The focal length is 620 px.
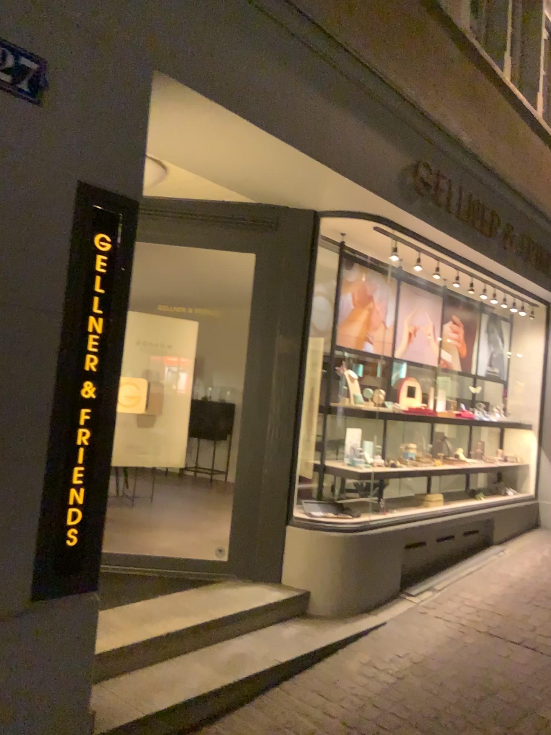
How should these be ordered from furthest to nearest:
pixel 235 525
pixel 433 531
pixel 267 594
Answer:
pixel 433 531 > pixel 235 525 > pixel 267 594

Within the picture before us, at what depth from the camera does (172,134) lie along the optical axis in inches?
112

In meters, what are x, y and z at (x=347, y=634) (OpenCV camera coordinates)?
(0.40, 1.52, 3.39)

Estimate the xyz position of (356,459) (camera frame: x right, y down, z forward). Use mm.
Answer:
(579, 710, 4379)

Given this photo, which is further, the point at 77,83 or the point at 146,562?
the point at 146,562

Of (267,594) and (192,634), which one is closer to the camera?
(192,634)

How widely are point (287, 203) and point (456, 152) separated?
136 centimetres

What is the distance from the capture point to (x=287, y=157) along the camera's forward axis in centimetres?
307

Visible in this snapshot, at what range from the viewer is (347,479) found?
4.43 meters

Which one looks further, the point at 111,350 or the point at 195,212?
the point at 195,212

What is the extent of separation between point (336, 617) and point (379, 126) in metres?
2.87

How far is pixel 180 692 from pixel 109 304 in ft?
5.40

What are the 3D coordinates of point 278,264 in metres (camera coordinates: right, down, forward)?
(0.02, -0.61, 3.92)

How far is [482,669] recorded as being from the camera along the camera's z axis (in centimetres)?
317

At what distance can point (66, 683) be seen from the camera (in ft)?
6.94

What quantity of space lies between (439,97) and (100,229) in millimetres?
2881

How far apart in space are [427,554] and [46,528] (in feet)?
10.7

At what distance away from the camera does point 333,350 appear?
4.23 meters

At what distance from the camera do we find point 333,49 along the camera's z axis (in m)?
3.16

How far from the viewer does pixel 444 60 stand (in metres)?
4.22

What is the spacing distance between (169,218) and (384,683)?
2867 millimetres

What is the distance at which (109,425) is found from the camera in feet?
7.37

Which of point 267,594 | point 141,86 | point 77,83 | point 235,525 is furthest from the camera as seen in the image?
point 235,525
